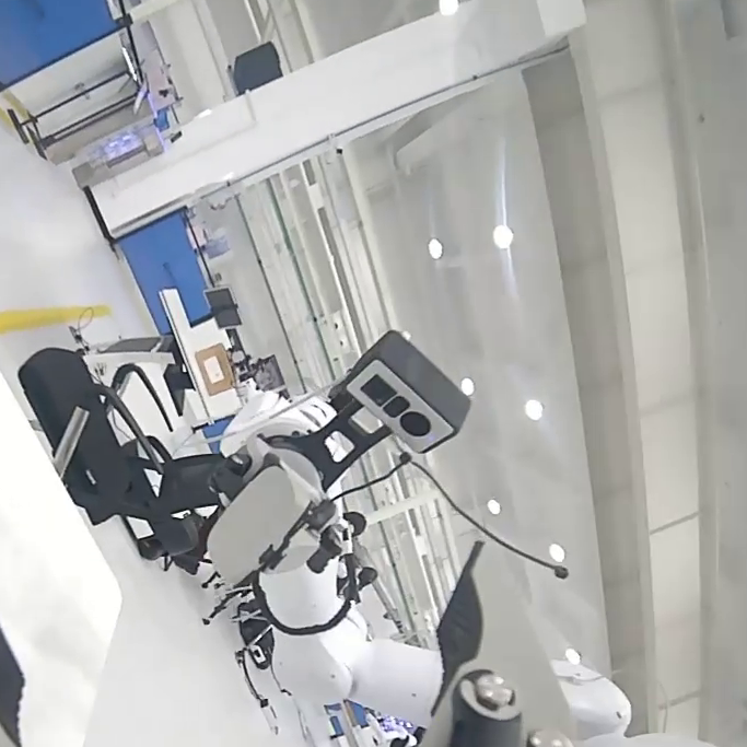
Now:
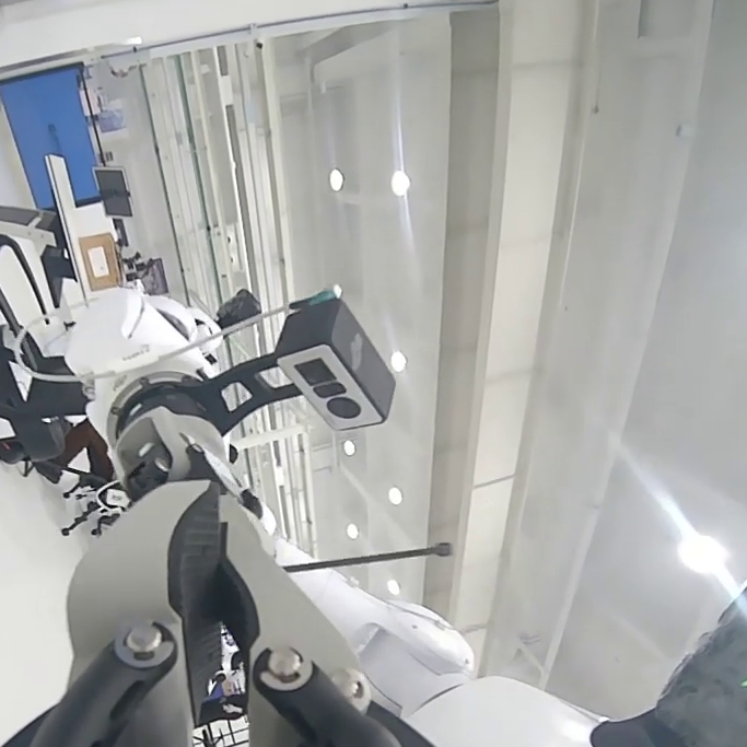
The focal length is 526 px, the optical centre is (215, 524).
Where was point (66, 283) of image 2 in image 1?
[187, 393]
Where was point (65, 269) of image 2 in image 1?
[184, 381]
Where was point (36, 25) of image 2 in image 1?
[144, 186]
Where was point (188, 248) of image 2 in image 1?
[299, 340]
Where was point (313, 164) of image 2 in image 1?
[409, 240]
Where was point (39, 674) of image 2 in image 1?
out of view
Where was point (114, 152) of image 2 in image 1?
[222, 273]
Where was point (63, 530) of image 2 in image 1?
[205, 619]
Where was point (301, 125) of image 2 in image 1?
[392, 208]
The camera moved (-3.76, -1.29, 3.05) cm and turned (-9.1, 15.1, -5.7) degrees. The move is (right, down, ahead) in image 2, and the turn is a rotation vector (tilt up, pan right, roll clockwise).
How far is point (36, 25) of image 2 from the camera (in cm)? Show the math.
In image 1: (144, 186)
Lens distortion: too large to triangulate
Estimated depth ~ 388.8 cm
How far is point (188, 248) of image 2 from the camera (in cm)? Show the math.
In image 1: (299, 340)
Lens distortion: small
With the camera's turn undone = (299, 340) rotated by (9.1, -15.1, 5.7) degrees = (184, 246)
Shift in x = 184 - 188 = -4 px, too small to triangulate
Estimated depth ~ 576.1 cm
